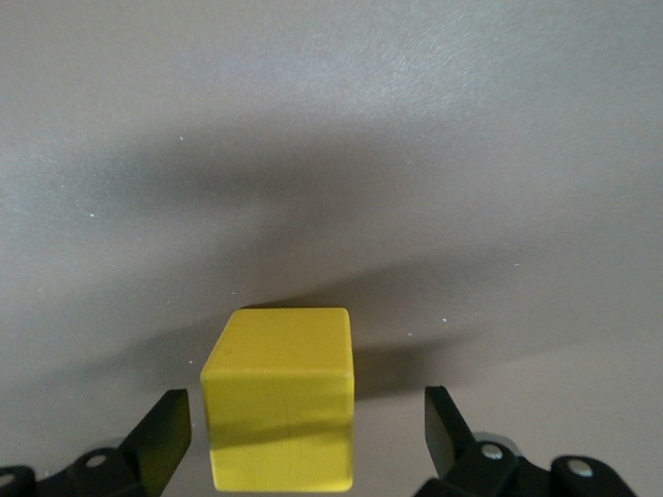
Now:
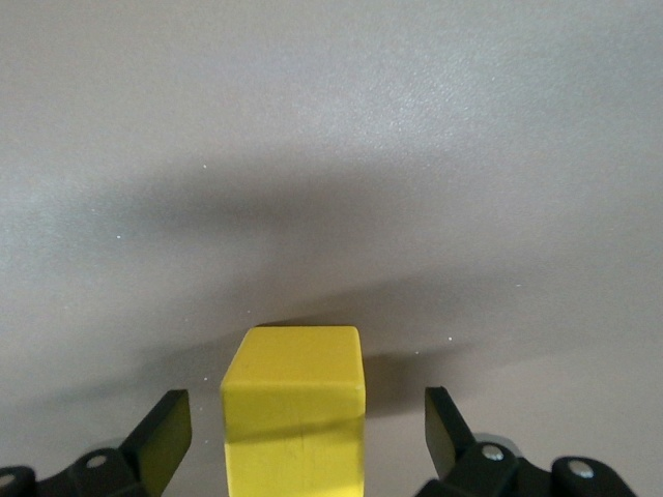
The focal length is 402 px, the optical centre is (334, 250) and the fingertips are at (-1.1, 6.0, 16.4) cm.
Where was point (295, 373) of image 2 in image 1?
[280, 360]
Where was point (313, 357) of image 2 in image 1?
[300, 342]
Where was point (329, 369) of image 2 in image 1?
[317, 355]
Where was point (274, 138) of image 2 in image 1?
[255, 106]
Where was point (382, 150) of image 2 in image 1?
[374, 120]
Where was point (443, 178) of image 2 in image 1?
[440, 150]
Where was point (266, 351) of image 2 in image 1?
[251, 336]
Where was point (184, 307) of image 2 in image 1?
[166, 288]
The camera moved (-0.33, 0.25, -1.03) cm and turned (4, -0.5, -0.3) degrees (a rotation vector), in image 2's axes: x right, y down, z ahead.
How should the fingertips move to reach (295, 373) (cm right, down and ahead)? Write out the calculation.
Same point in image 1: (280, 360)
Lens distortion: small
With the camera's turn undone = (280, 360) rotated by (-4, 0.5, 0.3) degrees = (282, 390)
Shift in y = 390 - 373 = 17 px
Pixels from centre = 390 - 250 = 140 px
Depth = (focal length × move down - pixels from centre × move ahead) / shift = (402 × 0.25 - 140 × (-1.03)) / 17 = (100.5 - (-144.2)) / 17 = 244.7 / 17 = 14.4 cm
Right of the camera = (x - centre x) × depth / focal length = (295 - 334) × 14.4 / 402 = -1.4 cm
Down from the camera = (y - centre y) × depth / focal length = (373 - 250) × 14.4 / 402 = 4.4 cm
From the fingertips = (right, down, depth) - fingertips = (-1.4, 4.4, 14.4) - (-1.1, 6.0, 16.4) = (-0.3, -1.6, -2.0) cm
Between the fingers? maybe
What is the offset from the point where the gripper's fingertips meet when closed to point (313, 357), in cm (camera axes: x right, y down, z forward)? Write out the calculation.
Same point in image 1: (300, 342)
Lens distortion: small
With the camera's turn undone = (300, 342) rotated by (-4, 0.5, 0.3) degrees = (302, 372)
Shift in y = 372 - 357 = 15 px
Pixels from centre = 372 - 250 = 122 px
Depth = (focal length × move down - pixels from centre × move ahead) / shift = (402 × 0.25 - 122 × (-1.03)) / 15 = (100.5 - (-125.66)) / 15 = 226.16 / 15 = 15.1 cm
Right of the camera = (x - centre x) × depth / focal length = (313 - 334) × 15.1 / 402 = -0.8 cm
Down from the camera = (y - centre y) × depth / focal length = (357 - 250) × 15.1 / 402 = 4.0 cm
From the fingertips = (right, down, depth) - fingertips = (-0.8, 4.0, 15.1) - (-1.1, 6.0, 16.4) = (0.3, -2.0, -1.3) cm
Between the fingers? no
